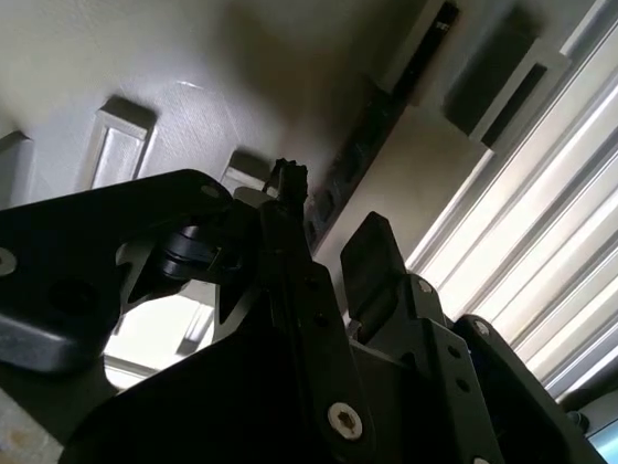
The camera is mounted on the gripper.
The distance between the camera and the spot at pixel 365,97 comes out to 16 cm.
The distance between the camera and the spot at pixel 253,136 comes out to 16 cm.
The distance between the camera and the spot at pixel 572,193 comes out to 19 cm.
